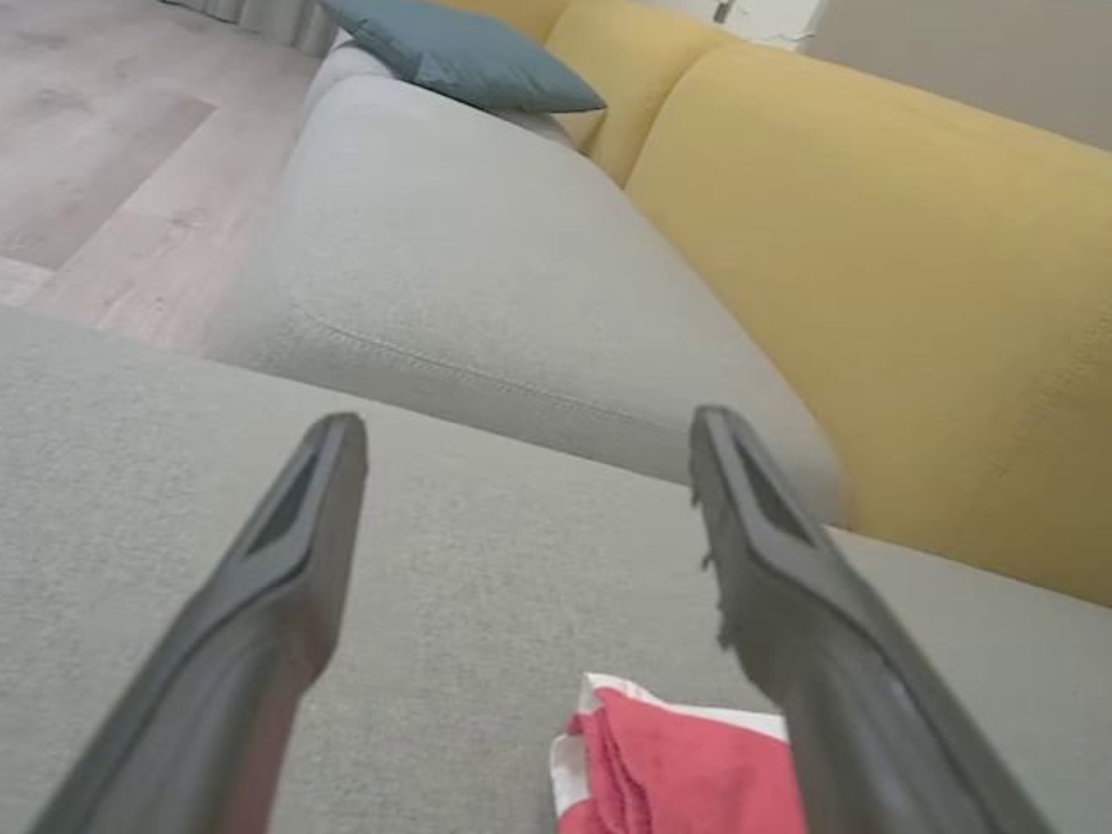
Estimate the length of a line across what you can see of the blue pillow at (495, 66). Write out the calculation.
Real size: about 65.2 cm
Edge pixels: (319, 1), (603, 107)
Apparent size = sqrt((603 - 319)^2 + (107 - 1)^2) = 303 px
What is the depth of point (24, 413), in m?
0.339
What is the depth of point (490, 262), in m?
0.761
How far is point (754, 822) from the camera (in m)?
0.242
